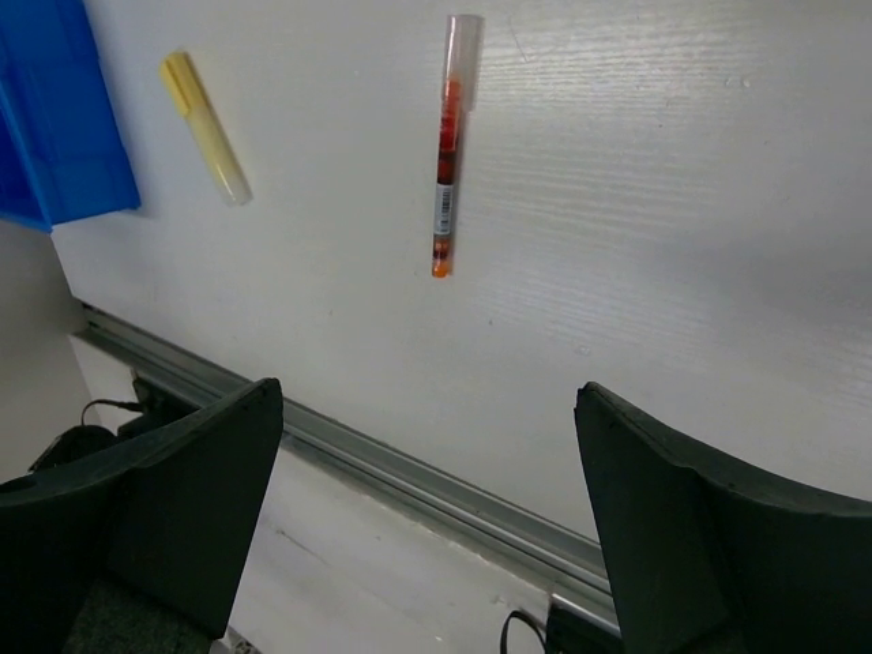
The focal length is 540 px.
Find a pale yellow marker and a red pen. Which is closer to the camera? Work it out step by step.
Pale yellow marker: at (180, 78), depth ≈ 39.7 cm
Red pen: at (465, 27), depth ≈ 26.4 cm
Depths: 26.4 < 39.7
Closer to the camera: red pen
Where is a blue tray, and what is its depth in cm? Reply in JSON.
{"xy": [64, 166], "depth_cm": 46.4}
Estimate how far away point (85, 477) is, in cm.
8.0
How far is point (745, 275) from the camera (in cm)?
23.2
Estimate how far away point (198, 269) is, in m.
0.51
